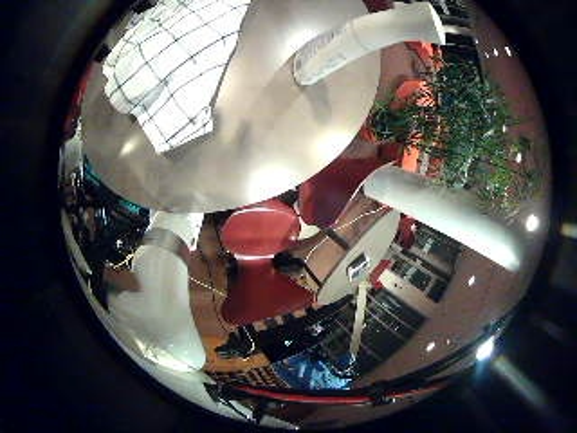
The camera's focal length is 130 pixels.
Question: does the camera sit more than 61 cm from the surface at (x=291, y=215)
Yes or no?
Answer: Yes

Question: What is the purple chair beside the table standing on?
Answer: The chair beside the table is red, not purple, and it stands on the floor.

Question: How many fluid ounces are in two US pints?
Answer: 32 fluid ounces

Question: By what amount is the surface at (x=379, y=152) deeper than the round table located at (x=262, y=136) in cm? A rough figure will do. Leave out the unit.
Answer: 180

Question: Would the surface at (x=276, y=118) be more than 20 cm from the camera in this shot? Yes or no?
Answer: Yes

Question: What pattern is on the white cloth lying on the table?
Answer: A grid of dark lines

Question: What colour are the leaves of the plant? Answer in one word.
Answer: Green

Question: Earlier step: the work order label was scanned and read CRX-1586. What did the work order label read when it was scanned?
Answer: The work order label read CRX-1586.

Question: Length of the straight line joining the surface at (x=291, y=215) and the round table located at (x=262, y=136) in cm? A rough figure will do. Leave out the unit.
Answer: 67

